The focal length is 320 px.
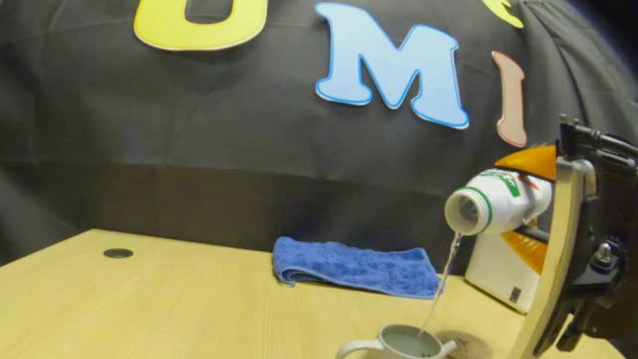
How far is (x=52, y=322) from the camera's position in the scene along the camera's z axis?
0.212 metres

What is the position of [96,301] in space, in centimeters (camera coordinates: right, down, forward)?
(-27.6, 17.0, 29.1)

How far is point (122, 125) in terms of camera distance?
22.87 inches

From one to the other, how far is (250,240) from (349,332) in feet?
1.201

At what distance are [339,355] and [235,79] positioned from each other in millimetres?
630

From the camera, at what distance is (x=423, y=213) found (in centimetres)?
73.4

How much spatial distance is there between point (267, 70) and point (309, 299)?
54.3cm

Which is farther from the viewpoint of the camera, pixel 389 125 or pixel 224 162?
pixel 389 125

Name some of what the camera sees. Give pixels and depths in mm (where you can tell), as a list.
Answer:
- folded blue towel [355,267]: 577 mm
- white box [498,275]
- white water bottle [488,203]
- round coaster [468,346]
- wooden table [49,349]: 168 mm

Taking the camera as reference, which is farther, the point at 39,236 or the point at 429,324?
the point at 39,236

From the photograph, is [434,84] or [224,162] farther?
[434,84]

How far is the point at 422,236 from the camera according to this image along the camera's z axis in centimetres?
73.6

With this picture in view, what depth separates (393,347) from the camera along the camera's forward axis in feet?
0.835

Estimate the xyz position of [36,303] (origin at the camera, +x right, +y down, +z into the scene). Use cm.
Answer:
(-33.9, 16.2, 23.6)

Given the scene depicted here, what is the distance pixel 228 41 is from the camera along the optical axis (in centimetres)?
63.6

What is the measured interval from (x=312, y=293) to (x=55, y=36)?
0.885 m

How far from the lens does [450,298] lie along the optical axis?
0.578 m

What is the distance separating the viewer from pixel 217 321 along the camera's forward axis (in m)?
0.324
